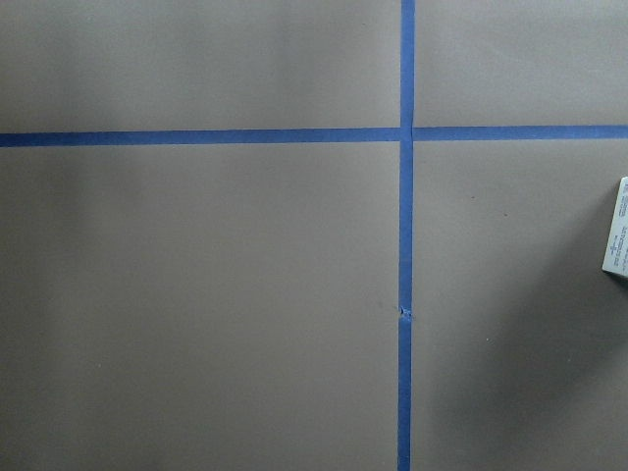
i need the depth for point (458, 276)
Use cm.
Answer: 34.1
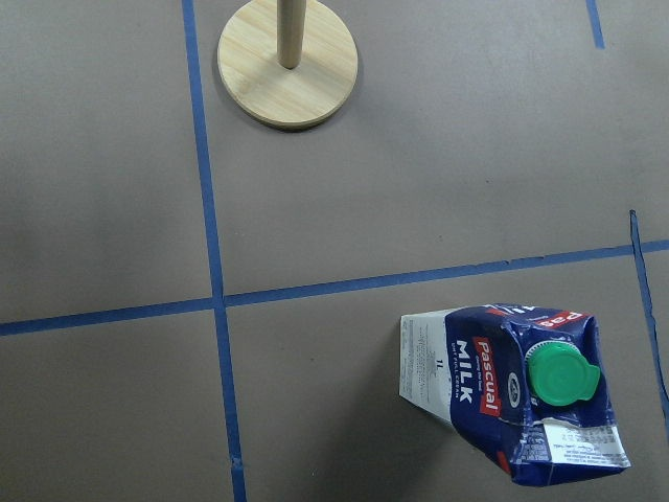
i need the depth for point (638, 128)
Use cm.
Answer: 48.6
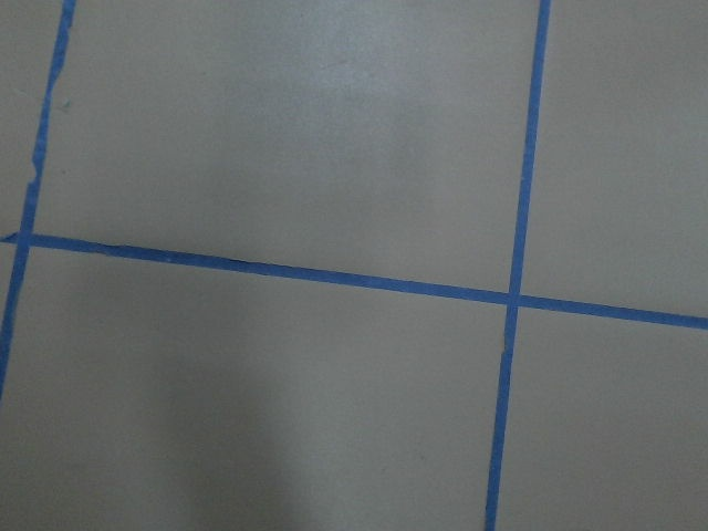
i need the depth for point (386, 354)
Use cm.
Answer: 42.5
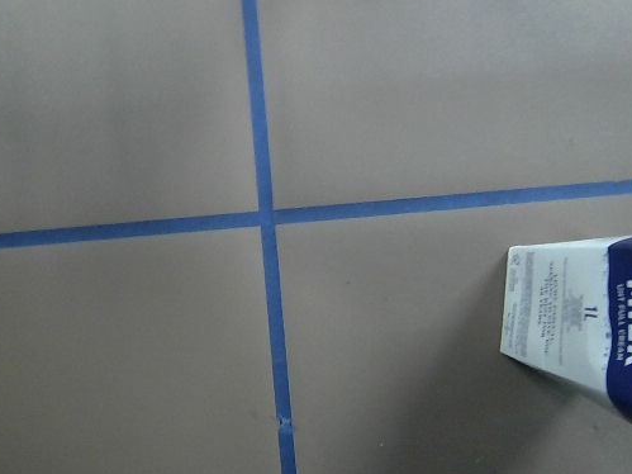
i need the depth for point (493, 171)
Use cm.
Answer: 39.4
